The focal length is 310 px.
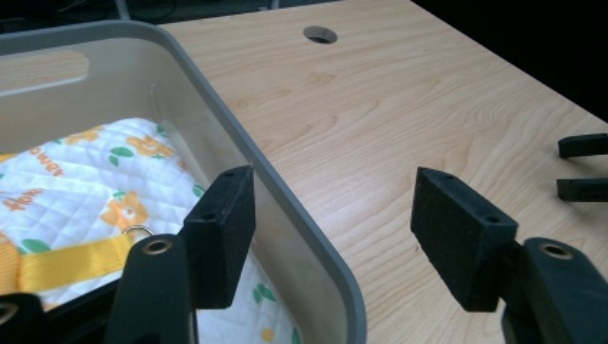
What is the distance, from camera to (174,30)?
385 millimetres

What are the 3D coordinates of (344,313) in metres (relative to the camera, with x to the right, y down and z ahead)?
(0.017, 0.059, 0.129)

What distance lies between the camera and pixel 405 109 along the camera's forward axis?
360mm

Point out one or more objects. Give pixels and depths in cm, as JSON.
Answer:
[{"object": "grey bin", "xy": [301, 221], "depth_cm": 14.7}, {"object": "flowered quilted cloth", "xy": [86, 178], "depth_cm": 19.8}]

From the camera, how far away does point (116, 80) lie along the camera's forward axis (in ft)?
0.793

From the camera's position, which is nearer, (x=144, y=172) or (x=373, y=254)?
(x=144, y=172)

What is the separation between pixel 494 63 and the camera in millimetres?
470

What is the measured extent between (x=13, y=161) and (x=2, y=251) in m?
0.058

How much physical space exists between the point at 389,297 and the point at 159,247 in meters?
0.190

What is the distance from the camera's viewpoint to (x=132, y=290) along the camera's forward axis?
0.055m

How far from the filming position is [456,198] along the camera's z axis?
80 millimetres

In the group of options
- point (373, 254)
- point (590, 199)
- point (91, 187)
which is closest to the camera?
point (91, 187)

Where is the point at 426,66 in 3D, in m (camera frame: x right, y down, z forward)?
(0.170, -0.147, 0.430)

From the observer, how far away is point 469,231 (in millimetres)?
73

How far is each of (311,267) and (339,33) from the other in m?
0.390

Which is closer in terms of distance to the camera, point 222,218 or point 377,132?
point 222,218

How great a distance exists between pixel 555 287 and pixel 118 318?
74 mm

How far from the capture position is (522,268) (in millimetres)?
65
